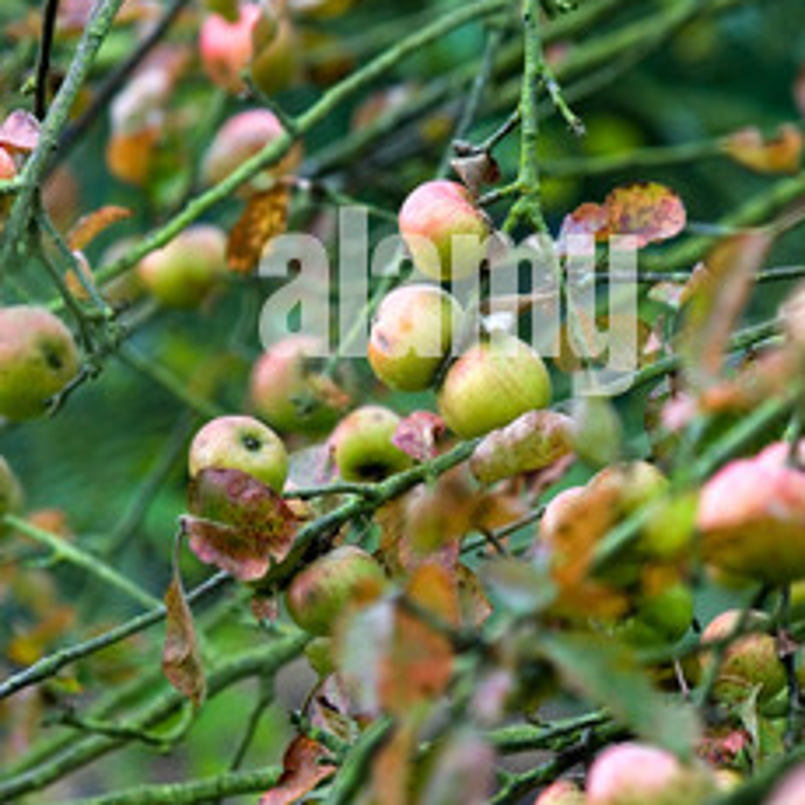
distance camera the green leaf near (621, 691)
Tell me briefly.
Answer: Its depth is about 0.875m.
